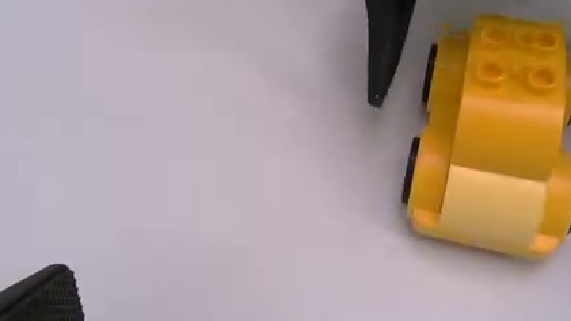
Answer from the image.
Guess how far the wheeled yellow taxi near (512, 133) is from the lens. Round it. Maybe 0.17 metres.
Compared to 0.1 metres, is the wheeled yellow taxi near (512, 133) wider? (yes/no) No
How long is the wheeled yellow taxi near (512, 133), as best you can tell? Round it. I make the wheeled yellow taxi near (512, 133) about 0.08 metres.
